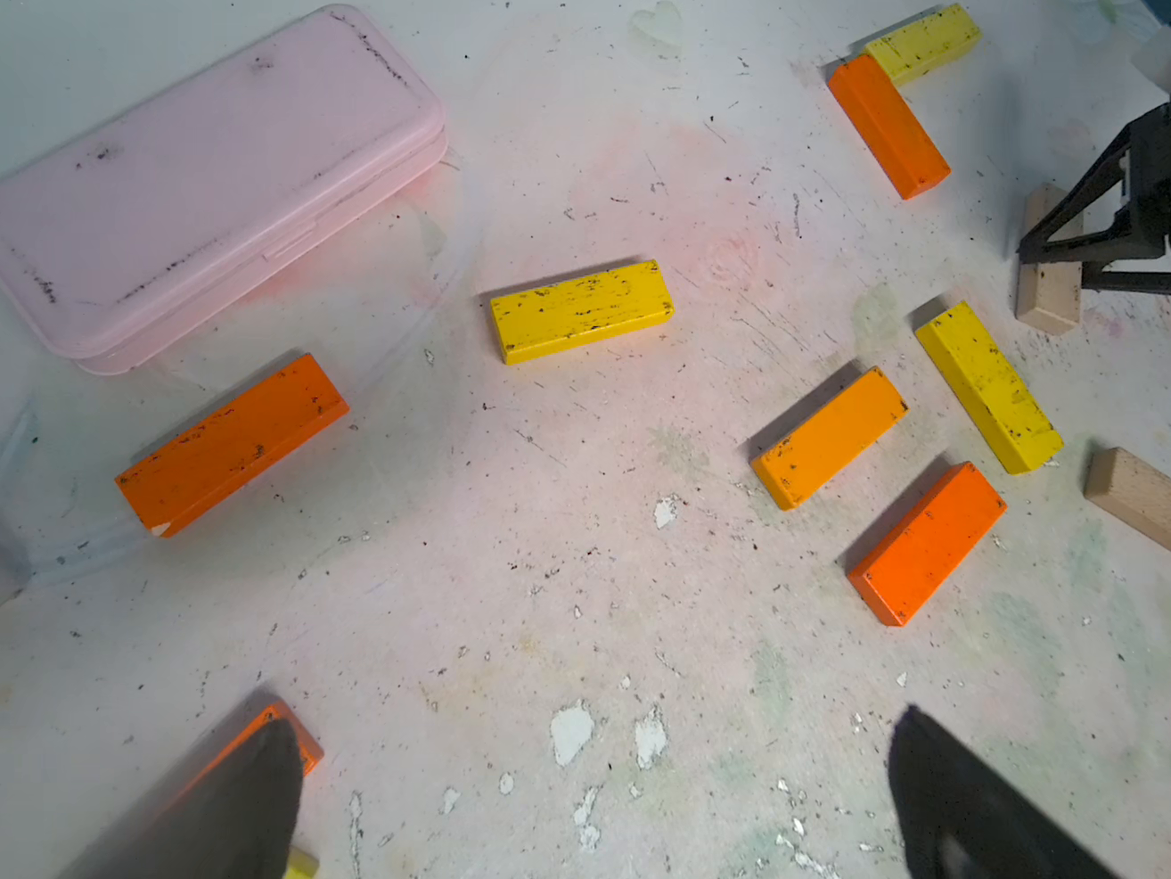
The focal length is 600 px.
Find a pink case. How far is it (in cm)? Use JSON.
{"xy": [146, 223], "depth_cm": 25.8}
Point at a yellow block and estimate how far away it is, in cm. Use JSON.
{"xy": [1019, 434], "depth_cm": 31.9}
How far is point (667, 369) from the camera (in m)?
0.311
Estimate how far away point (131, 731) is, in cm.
23.3
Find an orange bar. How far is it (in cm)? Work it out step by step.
Position in the image: (883, 119)
Endpoints: (846, 62), (929, 188)
Span in the image = sqrt((929 - 846)**2 + (188 - 62)**2) = 151 px
True span ~ 8.8 cm
Depth = focal length * true span / span in the image = 600 * 8.8 / 151 = 35.0 cm
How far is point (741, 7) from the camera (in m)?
0.389
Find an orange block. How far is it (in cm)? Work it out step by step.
Position in the image: (913, 561)
Endpoints: (902, 519), (954, 569)
Span in the image = sqrt((954 - 902)**2 + (569 - 519)**2) = 72 px
True span ~ 3.3 cm
Depth = focal length * true span / span in the image = 600 * 3.3 / 72 = 27.5 cm
